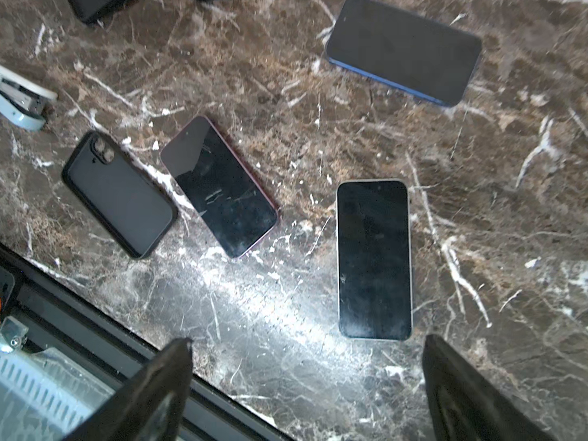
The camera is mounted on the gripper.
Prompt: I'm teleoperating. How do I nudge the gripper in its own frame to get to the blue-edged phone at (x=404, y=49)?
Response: 10.2 centimeters right / 9.0 centimeters up / 24.7 centimeters forward

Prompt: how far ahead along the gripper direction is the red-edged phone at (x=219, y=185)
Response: 20.9 centimeters

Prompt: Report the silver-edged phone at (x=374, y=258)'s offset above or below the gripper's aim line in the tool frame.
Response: 8.3 centimeters down

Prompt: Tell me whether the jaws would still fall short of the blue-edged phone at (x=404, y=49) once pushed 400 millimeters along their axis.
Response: no

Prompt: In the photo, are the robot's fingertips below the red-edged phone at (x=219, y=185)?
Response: yes

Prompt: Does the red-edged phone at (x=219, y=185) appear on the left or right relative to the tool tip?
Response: left

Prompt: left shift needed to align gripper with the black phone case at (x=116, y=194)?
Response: yes

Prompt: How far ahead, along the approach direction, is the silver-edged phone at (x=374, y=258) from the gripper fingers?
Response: 15.0 centimeters

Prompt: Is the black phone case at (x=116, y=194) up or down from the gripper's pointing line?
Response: down

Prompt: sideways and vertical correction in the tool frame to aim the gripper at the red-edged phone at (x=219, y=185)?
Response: 9.3 centimeters left / 3.5 centimeters down

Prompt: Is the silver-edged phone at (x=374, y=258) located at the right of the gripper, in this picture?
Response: yes

